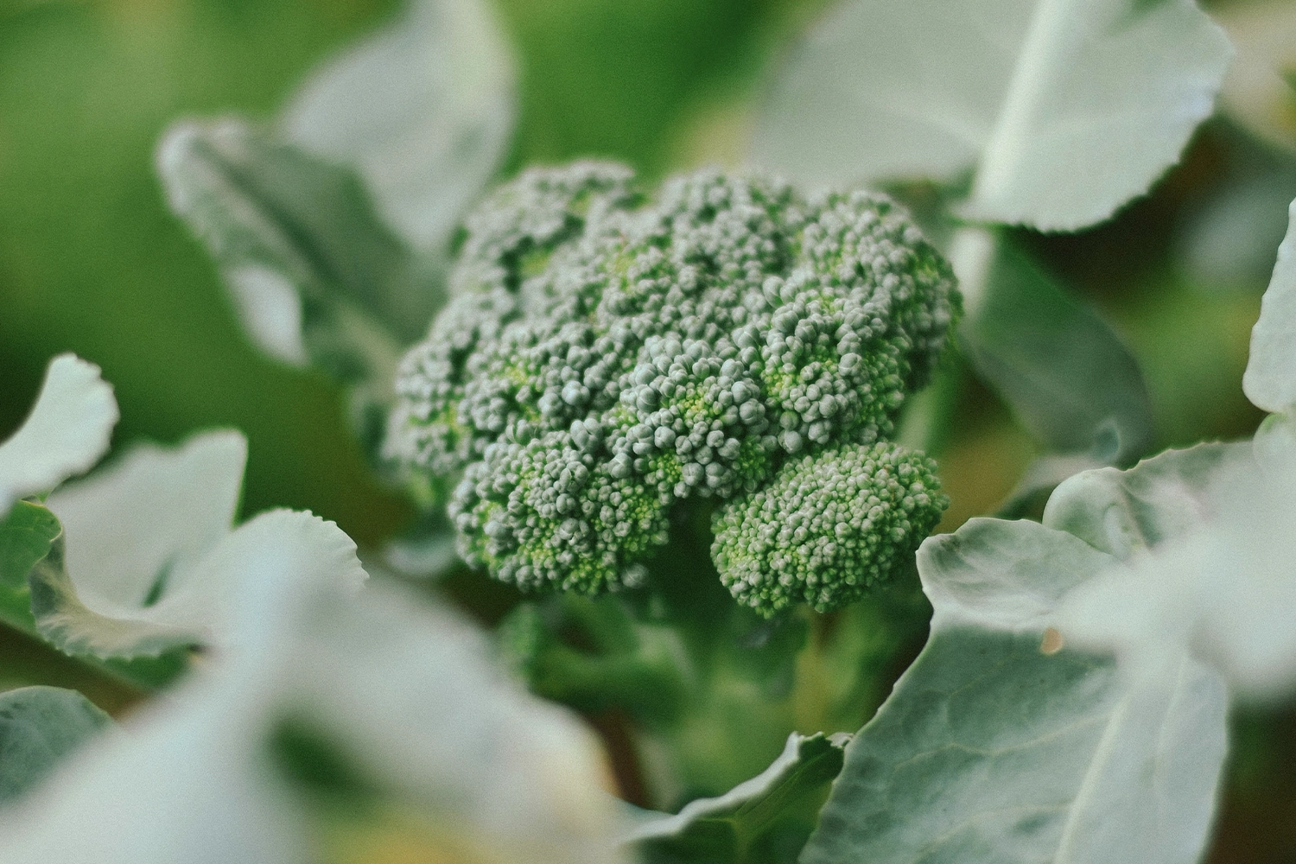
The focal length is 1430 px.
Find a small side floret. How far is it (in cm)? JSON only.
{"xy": [829, 527], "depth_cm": 23.5}
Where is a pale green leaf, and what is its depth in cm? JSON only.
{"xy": [189, 588], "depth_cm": 24.9}
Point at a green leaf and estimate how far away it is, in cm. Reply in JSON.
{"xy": [165, 552], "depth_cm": 28.3}
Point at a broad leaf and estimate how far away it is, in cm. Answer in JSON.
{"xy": [297, 250], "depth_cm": 31.9}
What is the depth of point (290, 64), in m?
0.427
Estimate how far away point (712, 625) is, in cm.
27.8
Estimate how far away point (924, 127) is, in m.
0.331
